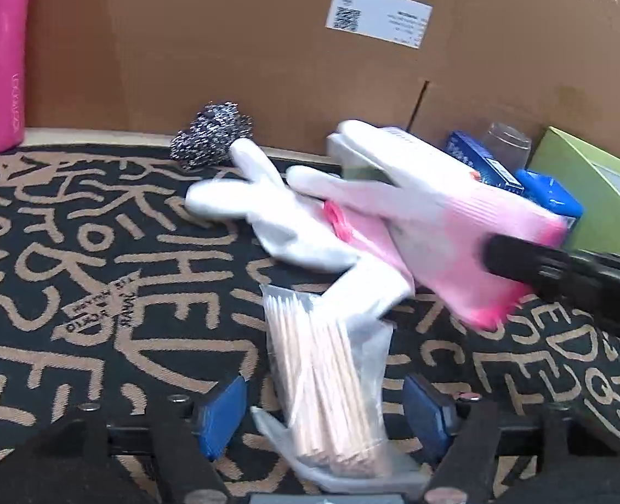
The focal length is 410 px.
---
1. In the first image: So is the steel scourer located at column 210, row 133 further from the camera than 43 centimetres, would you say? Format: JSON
{"value": false}
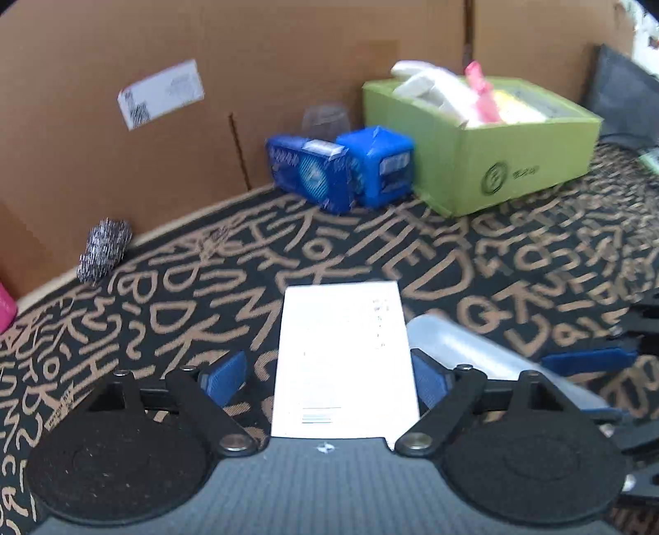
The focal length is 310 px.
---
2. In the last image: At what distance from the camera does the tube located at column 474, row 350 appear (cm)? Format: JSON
{"value_cm": 15.2}
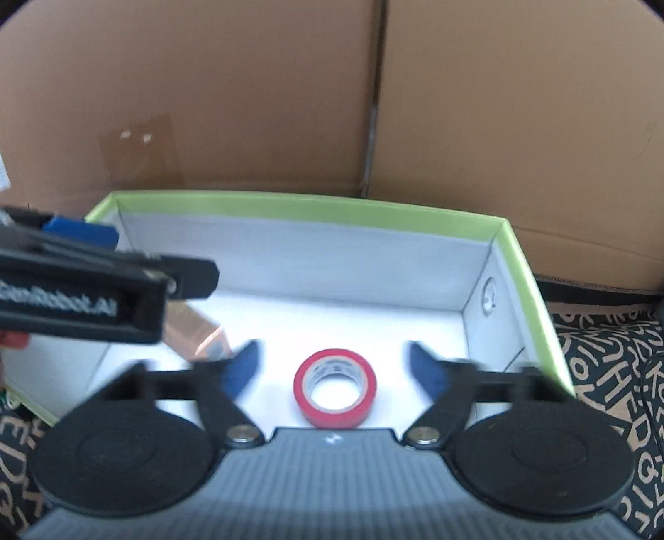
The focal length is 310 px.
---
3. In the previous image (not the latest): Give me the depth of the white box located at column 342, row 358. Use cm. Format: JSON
{"value_cm": 13.8}
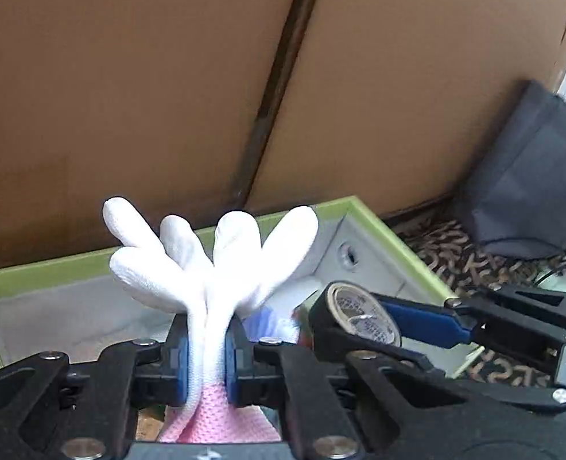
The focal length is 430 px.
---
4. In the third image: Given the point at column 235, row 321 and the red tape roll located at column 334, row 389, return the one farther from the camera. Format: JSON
{"value": "point at column 235, row 321"}
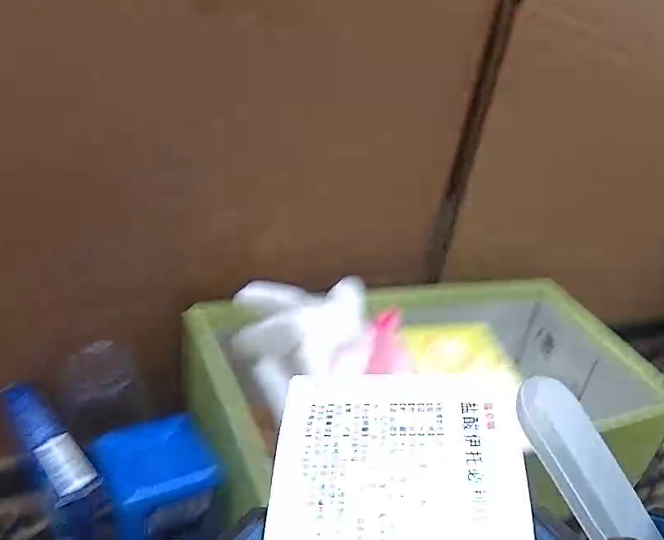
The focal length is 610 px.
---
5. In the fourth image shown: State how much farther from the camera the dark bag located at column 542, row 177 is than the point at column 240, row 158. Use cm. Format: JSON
{"value_cm": 23.5}
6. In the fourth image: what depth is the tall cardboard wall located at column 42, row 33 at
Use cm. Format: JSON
{"value_cm": 13.2}
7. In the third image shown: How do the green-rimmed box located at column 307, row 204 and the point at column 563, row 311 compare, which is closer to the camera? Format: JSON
{"value": "green-rimmed box located at column 307, row 204"}
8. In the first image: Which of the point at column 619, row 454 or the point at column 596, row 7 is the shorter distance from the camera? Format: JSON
{"value": "point at column 619, row 454"}
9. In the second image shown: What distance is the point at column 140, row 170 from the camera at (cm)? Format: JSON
{"value_cm": 24.7}
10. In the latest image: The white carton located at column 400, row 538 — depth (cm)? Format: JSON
{"value_cm": 12.1}
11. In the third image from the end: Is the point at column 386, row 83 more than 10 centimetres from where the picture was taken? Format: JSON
{"value": true}
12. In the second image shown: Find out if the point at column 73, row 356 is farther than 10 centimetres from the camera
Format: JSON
{"value": true}
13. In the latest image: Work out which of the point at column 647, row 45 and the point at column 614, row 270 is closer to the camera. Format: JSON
{"value": "point at column 647, row 45"}
